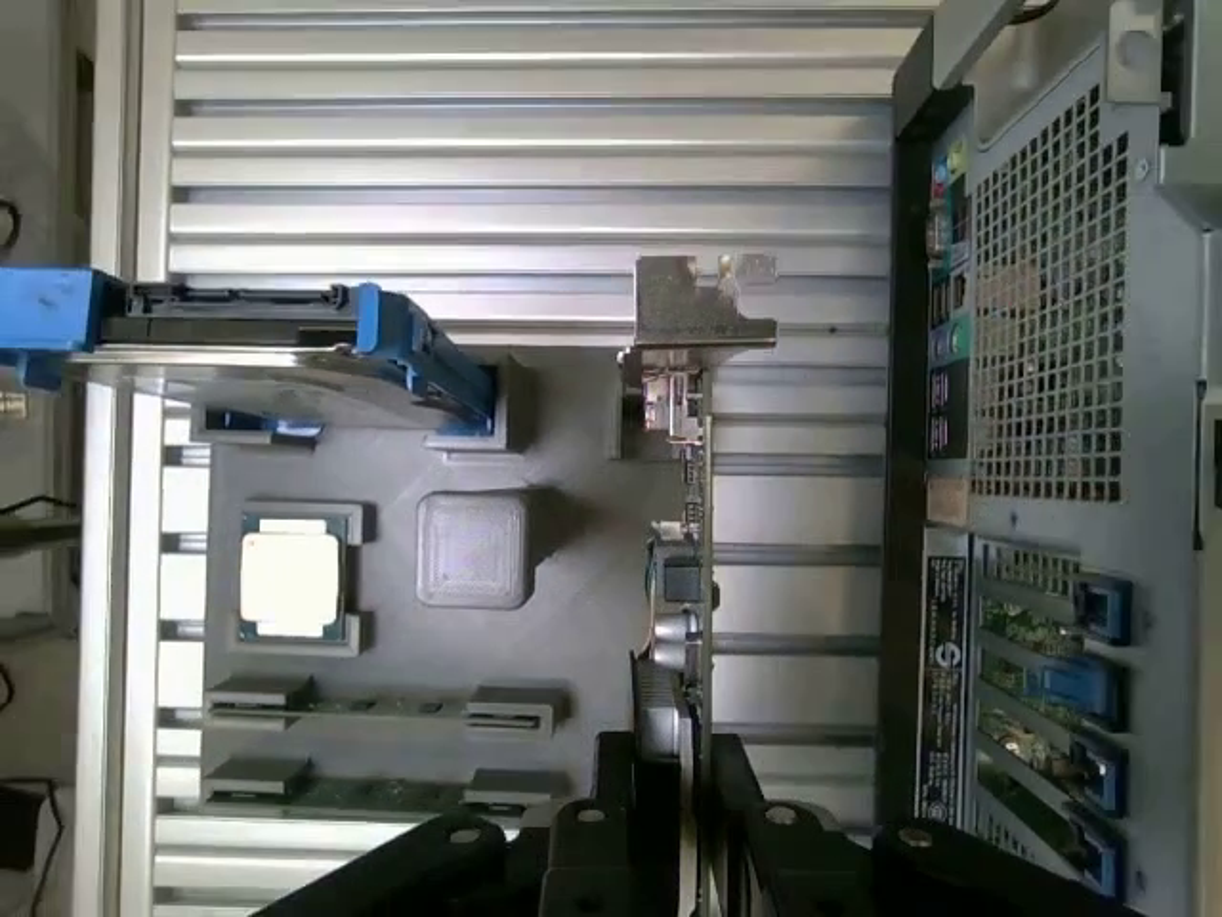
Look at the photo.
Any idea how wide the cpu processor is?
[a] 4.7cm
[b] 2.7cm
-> a
